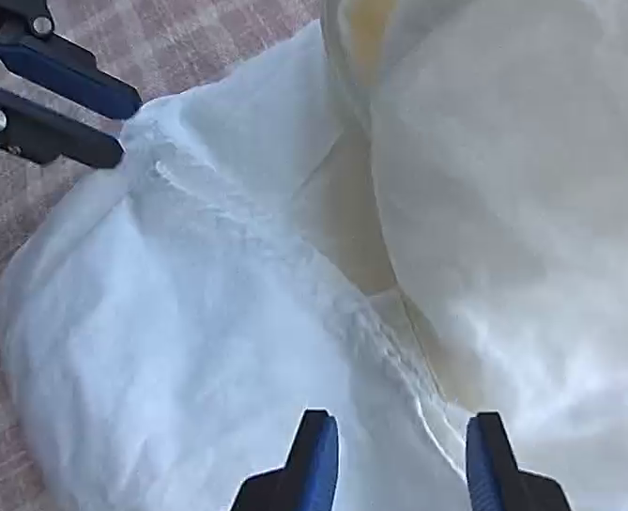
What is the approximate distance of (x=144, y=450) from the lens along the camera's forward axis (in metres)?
0.214

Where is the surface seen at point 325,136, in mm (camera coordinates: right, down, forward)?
(4, -49, 236)

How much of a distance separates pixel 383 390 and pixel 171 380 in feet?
0.272

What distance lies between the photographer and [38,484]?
23.8 centimetres

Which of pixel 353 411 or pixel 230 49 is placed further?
pixel 230 49

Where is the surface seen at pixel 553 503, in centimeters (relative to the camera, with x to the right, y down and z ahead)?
(3.8, 4.0, 8.1)

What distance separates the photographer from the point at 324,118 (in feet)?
0.778

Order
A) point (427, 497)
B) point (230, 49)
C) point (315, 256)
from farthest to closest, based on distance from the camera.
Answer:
point (230, 49)
point (315, 256)
point (427, 497)

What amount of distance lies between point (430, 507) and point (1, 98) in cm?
21.5

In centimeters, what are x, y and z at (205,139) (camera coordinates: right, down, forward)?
(-4.7, -4.9, 24.0)

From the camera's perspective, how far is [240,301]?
0.219 m

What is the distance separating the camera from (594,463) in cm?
16.4

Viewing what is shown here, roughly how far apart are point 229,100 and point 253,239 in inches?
2.50

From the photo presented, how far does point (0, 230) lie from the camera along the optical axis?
28.7cm

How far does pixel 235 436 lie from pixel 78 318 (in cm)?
8.7

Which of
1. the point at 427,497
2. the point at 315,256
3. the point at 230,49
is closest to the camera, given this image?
the point at 427,497

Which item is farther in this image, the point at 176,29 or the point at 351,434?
the point at 176,29

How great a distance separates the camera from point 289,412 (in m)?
0.205

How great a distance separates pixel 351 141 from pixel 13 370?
0.186 meters

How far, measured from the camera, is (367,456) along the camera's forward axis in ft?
0.648

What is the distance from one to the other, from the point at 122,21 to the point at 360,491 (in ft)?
0.939

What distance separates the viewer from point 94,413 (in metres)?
0.222
